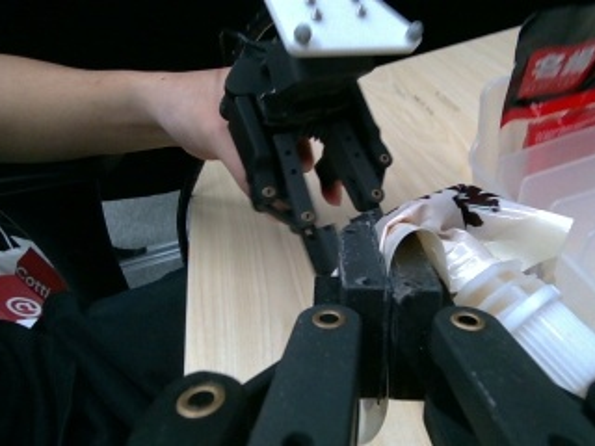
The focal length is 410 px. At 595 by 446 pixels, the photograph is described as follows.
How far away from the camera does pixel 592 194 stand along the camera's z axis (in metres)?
0.198

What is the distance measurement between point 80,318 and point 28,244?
861 millimetres

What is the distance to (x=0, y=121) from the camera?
1.141 feet

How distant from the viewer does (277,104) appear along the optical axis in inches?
7.85

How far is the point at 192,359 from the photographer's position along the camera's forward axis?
266 mm

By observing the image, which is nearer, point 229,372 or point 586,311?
point 586,311

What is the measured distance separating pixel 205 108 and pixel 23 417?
0.236m

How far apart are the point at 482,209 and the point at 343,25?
10.3cm

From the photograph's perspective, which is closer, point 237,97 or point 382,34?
point 382,34

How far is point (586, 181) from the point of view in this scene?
0.738 ft

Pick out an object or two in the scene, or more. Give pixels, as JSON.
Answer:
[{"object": "spouted pouch", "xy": [462, 235]}]

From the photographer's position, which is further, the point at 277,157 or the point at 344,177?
the point at 344,177

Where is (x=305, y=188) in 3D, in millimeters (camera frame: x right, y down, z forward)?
(5, -17, 201)

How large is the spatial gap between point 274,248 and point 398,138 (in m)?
0.175

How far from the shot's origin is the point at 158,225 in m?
1.438

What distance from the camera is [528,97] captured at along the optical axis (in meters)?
0.223

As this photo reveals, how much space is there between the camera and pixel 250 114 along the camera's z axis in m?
0.203

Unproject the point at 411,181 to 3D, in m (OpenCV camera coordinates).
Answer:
(0.100, -0.036, 0.344)
